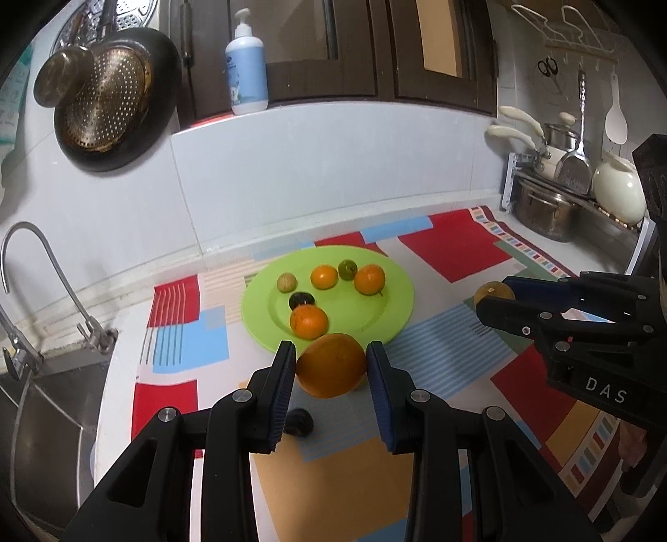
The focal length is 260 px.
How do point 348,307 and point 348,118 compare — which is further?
point 348,118

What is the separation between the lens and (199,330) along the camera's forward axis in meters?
0.304

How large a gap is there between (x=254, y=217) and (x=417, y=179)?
0.313m

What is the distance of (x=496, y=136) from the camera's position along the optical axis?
17.56 inches

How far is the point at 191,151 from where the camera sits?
29.2 cm

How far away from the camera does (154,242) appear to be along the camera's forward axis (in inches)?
13.43

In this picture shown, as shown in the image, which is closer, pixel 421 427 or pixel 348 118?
pixel 421 427

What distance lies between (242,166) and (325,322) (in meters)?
0.256

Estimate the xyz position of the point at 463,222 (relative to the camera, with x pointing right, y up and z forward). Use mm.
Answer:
(282, 128, 481)

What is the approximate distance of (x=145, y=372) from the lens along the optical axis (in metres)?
0.231

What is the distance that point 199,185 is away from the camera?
325 mm

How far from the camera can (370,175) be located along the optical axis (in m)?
0.417

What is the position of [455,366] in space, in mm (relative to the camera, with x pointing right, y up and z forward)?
(130, -87, 233)

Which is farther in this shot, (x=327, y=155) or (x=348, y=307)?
(x=327, y=155)

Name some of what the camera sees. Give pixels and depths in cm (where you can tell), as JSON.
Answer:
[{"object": "colander", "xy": [109, 104]}, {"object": "soap bottle", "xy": [246, 63]}, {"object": "green plate", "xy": [375, 321], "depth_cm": 28.2}]

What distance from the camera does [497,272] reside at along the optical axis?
13.86 inches

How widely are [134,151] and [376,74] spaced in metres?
0.438

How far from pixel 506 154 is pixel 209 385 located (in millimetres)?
777
